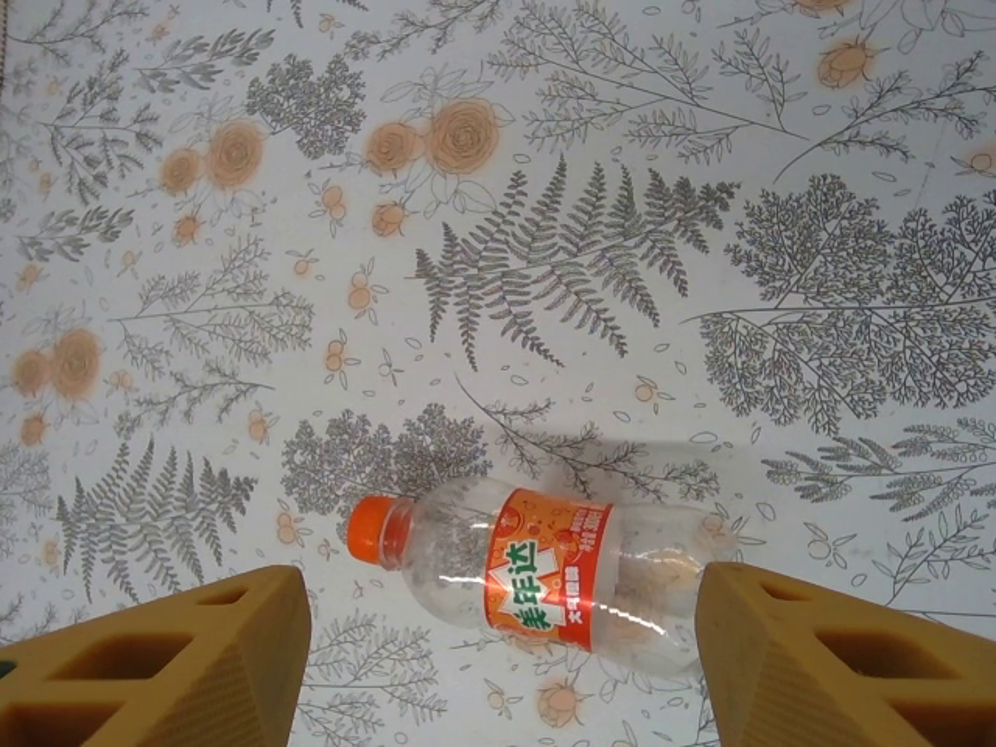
[request] State whether the cap at (368, 520) lies to the right or left of the orange-capped bottle as seen in the image.
A: left
B: right
[reply] A
[request] With a reach of 20 cm from the fingertips, would the gripper be unable to touch the orange label without moving the arm?
A: No
B: Yes
[reply] A
[request] gripper goes 20 cm forward, fingertips short of the cap at (368, 520)?
A: Yes
B: No
[reply] B
